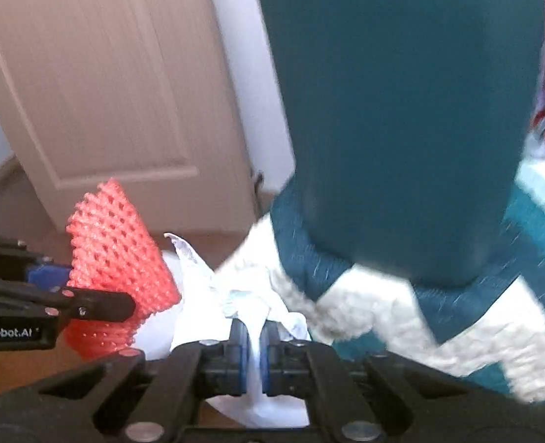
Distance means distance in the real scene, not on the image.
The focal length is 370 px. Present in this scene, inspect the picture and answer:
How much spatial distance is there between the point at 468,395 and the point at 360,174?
8.70 inches

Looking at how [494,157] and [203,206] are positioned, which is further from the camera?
[203,206]

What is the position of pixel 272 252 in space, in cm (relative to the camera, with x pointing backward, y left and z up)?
(-38.5, 0.0, -3.3)

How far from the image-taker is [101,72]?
768mm

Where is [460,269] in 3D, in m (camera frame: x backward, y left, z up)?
(-0.288, -0.165, -0.040)

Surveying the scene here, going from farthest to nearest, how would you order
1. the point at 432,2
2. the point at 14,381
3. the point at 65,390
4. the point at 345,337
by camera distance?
the point at 14,381
the point at 345,337
the point at 432,2
the point at 65,390

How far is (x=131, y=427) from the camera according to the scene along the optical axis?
0.054 meters

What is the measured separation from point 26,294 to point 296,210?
31.9cm

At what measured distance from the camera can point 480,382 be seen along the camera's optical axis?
0.323 metres

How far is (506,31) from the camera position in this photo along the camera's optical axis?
0.154 meters

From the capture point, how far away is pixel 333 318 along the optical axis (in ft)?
1.207

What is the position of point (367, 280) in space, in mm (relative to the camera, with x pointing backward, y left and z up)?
(-335, -90, -55)

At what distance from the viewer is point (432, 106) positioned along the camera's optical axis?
8.06 inches

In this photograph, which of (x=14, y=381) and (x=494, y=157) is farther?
(x=14, y=381)

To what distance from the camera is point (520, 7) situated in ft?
0.467

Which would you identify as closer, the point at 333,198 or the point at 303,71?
the point at 303,71

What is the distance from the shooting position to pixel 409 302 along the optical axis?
316 mm

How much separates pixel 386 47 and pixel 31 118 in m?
1.058

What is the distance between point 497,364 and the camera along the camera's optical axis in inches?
11.74

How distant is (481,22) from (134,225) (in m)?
0.240

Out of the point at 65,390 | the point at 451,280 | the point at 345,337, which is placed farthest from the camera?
the point at 345,337

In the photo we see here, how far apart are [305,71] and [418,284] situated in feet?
0.685

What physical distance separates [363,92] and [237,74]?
0.675m
